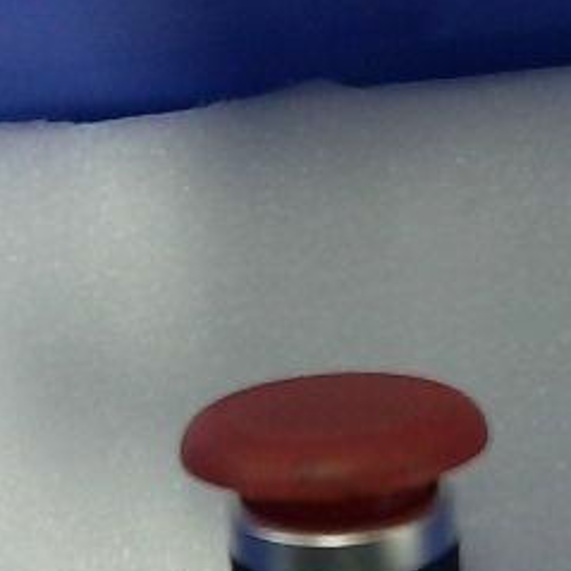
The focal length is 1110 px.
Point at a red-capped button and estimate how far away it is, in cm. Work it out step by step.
Location: (321, 452)
Endpoints: (188, 467), (485, 437)
Apparent size = √((485 - 188)² + (467 - 437)²) = 299 px
Actual size ≈ 3.9 cm
Depth = focal length × actual size / apparent size = 1110 × 3.9 / 299 = 14.5 cm
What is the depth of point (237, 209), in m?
0.20
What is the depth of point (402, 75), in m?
0.20
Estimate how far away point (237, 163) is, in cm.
19.6
